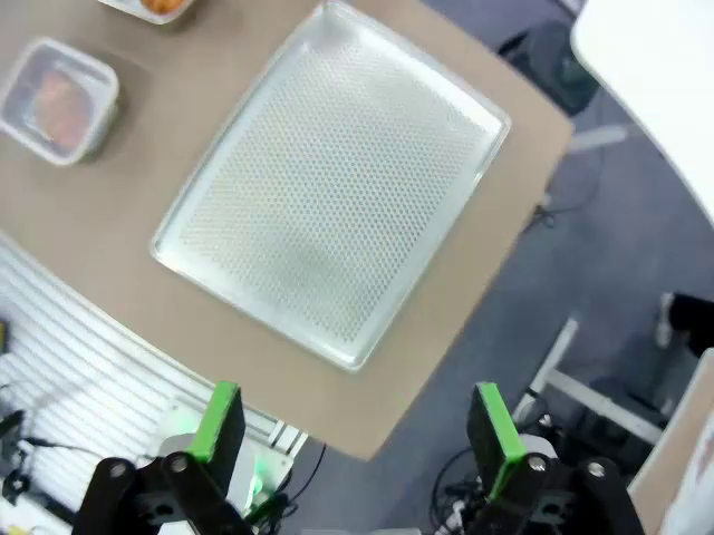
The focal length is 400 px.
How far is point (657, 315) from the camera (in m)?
1.668
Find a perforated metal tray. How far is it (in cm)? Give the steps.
Pixel: (318, 206)
Edges: (231, 118), (436, 248)
Span in the image = sqrt((436 - 231)^2 + (248 - 118)^2) = 243 px
Actual span ≈ 30.7 cm
Depth = focal length * actual span / span in the image = 400 * 30.7 / 243 = 50.5 cm
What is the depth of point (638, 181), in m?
1.566
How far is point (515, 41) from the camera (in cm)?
118.8
